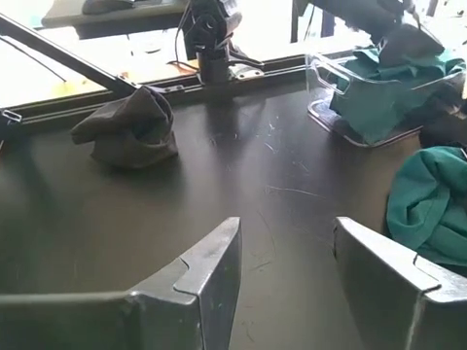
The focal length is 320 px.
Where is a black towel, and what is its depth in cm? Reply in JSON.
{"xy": [126, 127], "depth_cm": 38.8}
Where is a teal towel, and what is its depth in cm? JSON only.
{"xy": [429, 225], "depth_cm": 30.3}
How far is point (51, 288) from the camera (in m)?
0.30
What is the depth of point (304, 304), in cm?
27.8
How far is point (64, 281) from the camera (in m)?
0.30
